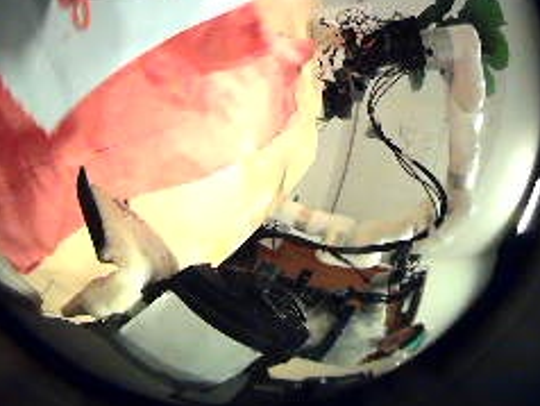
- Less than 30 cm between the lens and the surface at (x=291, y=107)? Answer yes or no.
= no
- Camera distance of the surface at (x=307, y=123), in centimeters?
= 59.9
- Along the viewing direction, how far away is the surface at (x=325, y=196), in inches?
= 64.5
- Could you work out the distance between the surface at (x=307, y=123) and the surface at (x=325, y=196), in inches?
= 44.1
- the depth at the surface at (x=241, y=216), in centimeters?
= 46.0
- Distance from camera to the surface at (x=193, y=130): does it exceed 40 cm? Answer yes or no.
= no
